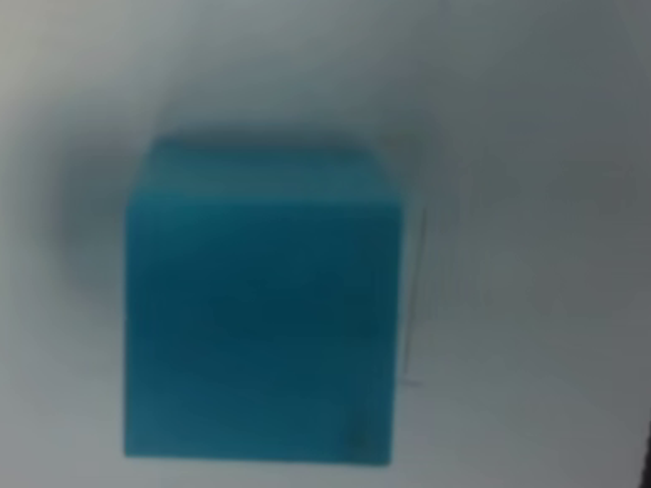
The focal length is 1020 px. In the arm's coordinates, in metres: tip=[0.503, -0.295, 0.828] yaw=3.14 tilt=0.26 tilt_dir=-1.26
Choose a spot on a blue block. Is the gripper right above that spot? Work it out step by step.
Blue block: pixel (262, 247)
Spot straight below the gripper: (213, 349)
Gap right in the picture ≈ 0.007 m
Gap up in the picture ≈ 0.016 m
Picture right, in the arm's axes = (cos(yaw), sin(yaw)) = (cos(3.14), sin(3.14)) = (-1.000, 0.002)
Picture up, in the arm's axes = (-sin(yaw), cos(yaw)) = (-0.002, -1.000)
Move = gap right · picture right + gap up · picture up = 0.007 · (-1.000, 0.002) + 0.016 · (-0.002, -1.000) = (-0.007, -0.016) m
Target = tip + move = (0.503, -0.295) + (-0.007, -0.016) = (0.496, -0.311) m
Length of the move = √((-0.007)² + (-0.016)²) = 0.017 m
Lined up (within 0.02 m)? 0.017 < 0.02, so yes
